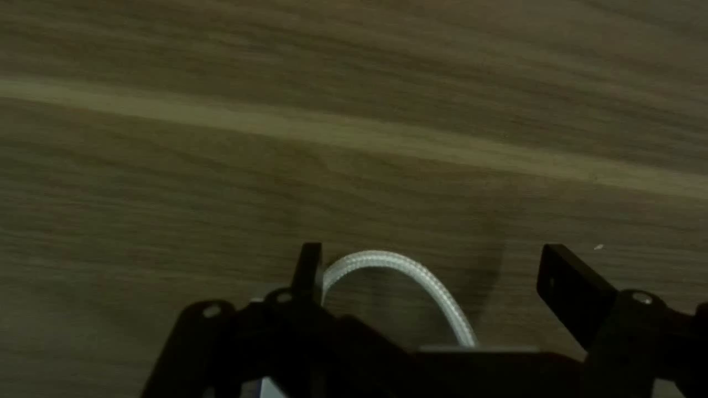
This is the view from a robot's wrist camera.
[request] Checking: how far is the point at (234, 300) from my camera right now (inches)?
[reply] 7.1in
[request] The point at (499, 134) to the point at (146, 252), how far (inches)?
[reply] 5.9in
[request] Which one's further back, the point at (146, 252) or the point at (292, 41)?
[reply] The point at (146, 252)
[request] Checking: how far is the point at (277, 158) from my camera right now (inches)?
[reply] 6.1in
